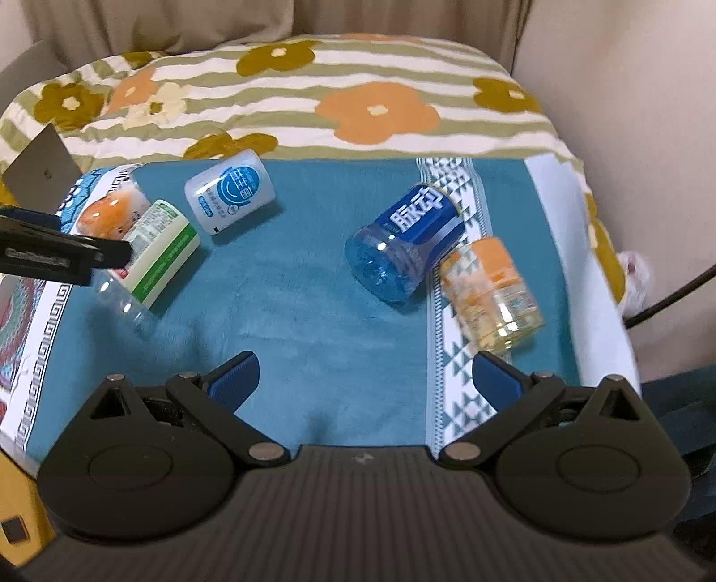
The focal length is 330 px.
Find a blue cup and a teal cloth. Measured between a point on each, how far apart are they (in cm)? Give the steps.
Blue cup: at (403, 242), depth ≈ 22.7 cm
Teal cloth: at (291, 314), depth ≈ 26.1 cm
Gap across the image ≈ 10.0 cm
Depth gap = 26.1 - 22.7 = 3.4 cm
Straight-line distance = sqrt(gap across the image^2 + depth gap^2) = sqrt(10.0^2 + 3.4^2) = 10.6 cm
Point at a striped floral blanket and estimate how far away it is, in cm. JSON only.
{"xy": [358, 90], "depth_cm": 73.6}
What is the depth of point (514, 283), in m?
0.22
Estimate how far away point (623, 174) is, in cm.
59.4
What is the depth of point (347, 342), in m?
0.25
